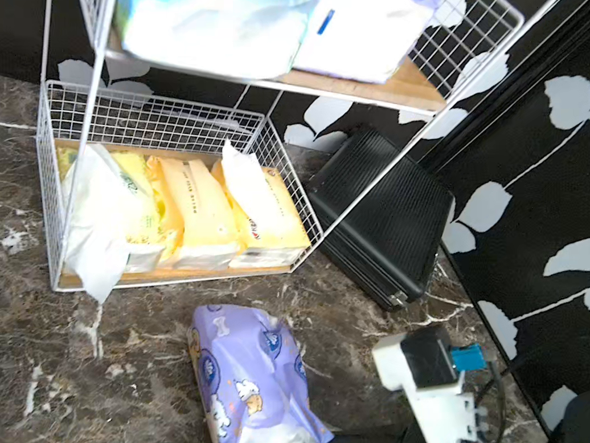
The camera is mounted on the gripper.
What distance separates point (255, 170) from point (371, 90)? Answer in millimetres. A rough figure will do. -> Roughly 200 millimetres.
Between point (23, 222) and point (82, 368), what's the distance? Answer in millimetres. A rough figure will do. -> Roughly 160 millimetres.
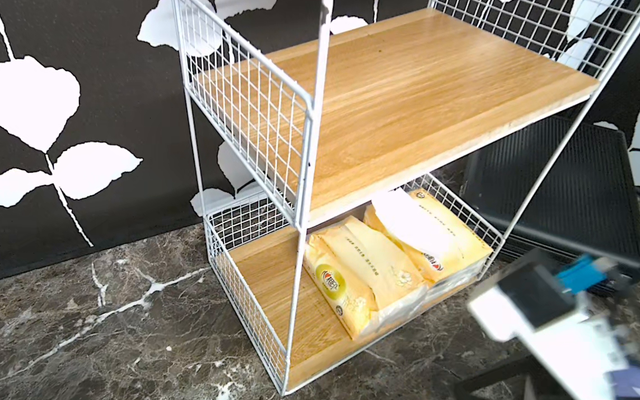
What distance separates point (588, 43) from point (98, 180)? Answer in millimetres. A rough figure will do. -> Roughly 841 millimetres.
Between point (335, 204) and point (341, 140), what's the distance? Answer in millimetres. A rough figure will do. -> Roughly 59 millimetres.
